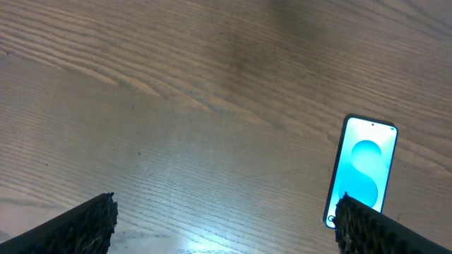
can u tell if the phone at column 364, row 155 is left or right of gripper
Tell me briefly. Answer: Right, judging by the image.
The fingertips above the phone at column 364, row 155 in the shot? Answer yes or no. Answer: No.
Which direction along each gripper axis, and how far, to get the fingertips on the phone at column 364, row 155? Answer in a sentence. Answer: The gripper should go 189 millimeters to the right, 101 millimeters down and 195 millimeters forward.
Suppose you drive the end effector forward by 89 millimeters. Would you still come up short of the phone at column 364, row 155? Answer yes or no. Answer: yes
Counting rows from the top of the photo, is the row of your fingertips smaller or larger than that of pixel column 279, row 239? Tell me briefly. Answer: The row number is smaller for the fingertips.
